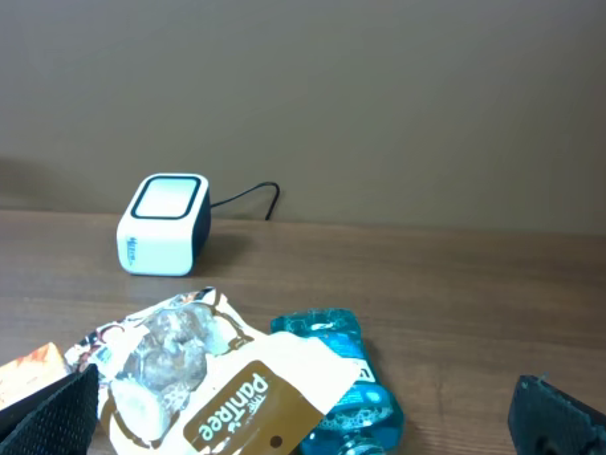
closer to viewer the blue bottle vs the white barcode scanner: the blue bottle
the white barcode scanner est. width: 11 cm
